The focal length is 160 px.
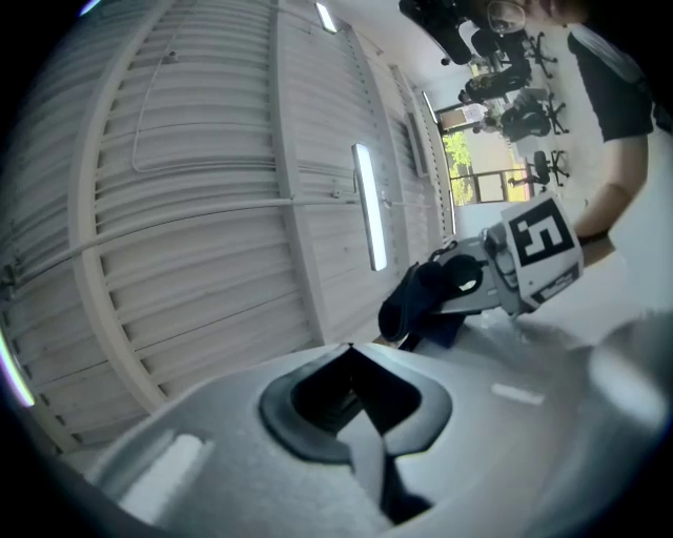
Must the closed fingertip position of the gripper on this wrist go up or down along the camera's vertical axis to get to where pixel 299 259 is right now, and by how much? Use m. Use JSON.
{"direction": "up", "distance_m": 0.123}

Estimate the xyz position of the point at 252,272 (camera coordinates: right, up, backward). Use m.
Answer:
(-0.674, -0.032, -1.073)

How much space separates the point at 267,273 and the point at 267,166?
855 mm

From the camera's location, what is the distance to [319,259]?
1.452 meters

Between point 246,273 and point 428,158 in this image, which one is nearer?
point 246,273

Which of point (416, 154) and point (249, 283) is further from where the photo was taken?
point (416, 154)

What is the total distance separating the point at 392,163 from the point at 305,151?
138.0 cm

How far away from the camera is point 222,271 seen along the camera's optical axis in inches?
36.64

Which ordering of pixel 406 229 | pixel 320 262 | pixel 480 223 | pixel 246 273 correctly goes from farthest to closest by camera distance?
pixel 480 223
pixel 406 229
pixel 320 262
pixel 246 273

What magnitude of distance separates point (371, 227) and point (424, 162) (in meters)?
2.391

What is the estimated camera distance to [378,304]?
2156 mm

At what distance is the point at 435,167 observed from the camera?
396.4cm

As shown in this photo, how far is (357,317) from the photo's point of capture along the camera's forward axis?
6.105 feet

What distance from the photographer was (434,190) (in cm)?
292.8

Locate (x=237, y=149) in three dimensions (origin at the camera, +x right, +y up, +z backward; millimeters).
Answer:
(-800, 885, -886)

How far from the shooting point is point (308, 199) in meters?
1.317

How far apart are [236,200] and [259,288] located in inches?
26.38

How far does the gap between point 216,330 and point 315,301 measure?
2.530 ft

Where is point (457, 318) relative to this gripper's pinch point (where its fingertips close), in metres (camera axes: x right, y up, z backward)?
(0.133, -0.010, -0.059)

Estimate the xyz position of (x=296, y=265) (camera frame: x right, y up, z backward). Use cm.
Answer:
(-38.7, 2.4, -123.4)

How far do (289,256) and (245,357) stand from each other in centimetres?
89.0

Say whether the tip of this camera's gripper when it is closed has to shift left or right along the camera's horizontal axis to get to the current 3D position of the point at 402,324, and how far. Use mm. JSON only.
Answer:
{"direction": "right", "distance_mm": 51}

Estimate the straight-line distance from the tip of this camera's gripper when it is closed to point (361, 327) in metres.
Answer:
1.914

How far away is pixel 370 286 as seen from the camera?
6.591ft

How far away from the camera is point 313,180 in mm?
1362

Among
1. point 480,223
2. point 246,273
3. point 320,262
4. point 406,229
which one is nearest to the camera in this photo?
point 246,273

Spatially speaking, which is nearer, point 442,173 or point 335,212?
point 335,212
